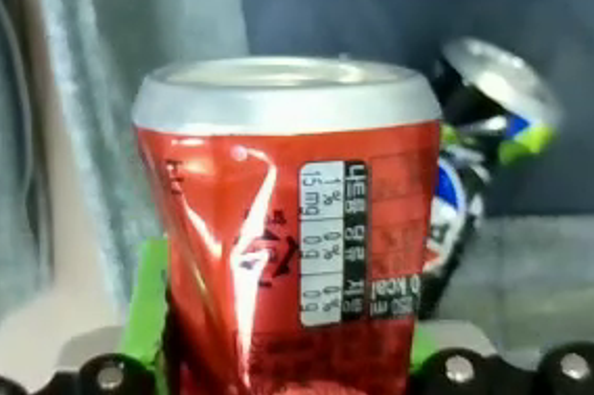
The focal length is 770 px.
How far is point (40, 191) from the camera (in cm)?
34.8
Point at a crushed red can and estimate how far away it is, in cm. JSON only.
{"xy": [291, 164], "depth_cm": 10.4}
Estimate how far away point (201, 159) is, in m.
0.106
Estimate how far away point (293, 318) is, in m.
0.106
